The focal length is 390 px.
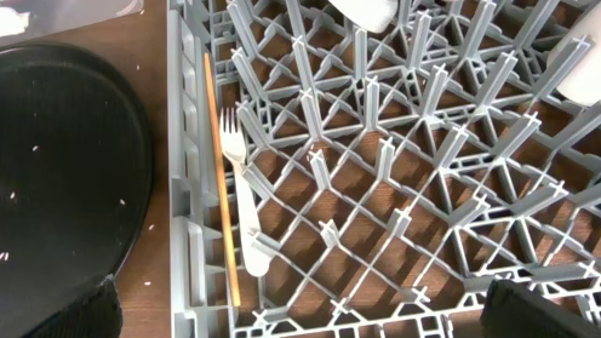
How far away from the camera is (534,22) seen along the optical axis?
35.1 cm

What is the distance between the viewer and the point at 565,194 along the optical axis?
13.13 inches

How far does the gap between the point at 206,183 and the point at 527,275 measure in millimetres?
277

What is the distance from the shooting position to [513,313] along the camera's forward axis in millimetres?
84

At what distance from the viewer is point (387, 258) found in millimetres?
354

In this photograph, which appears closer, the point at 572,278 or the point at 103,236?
the point at 572,278

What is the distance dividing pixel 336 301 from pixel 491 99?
22.8 centimetres

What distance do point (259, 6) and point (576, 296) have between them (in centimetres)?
41.2

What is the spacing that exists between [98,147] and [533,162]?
1.448ft

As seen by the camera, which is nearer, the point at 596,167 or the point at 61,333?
the point at 61,333

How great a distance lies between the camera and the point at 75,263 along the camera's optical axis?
39.2 centimetres

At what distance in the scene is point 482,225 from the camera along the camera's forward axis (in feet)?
1.121

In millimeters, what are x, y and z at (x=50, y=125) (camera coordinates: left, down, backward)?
(288, -50, -448)

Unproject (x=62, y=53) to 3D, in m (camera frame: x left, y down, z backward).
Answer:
(0.286, -0.139, -0.465)

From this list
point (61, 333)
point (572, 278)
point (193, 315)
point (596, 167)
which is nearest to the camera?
point (61, 333)

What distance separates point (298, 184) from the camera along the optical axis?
387mm

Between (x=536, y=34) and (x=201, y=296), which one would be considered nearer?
(x=201, y=296)

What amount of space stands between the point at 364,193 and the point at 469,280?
0.380 feet

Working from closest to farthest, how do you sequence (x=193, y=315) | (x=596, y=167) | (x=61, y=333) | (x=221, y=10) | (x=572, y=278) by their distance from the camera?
(x=61, y=333)
(x=193, y=315)
(x=572, y=278)
(x=596, y=167)
(x=221, y=10)

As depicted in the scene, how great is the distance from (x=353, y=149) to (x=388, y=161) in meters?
0.058

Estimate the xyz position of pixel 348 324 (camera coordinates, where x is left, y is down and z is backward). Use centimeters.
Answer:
(-3.9, 12.6, -32.5)

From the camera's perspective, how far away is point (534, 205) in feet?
1.037

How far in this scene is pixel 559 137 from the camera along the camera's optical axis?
35.1 centimetres
